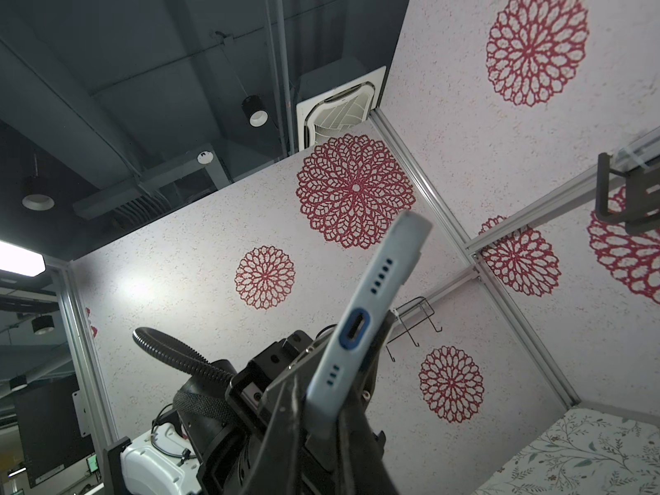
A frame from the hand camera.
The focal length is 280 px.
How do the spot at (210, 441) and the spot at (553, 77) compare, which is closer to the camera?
the spot at (210, 441)
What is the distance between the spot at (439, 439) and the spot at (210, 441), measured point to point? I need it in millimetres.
675 millimeters
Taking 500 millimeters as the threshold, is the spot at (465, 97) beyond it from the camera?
yes
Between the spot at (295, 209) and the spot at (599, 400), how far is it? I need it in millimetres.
868 millimeters
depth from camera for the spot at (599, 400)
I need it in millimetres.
663 millimeters
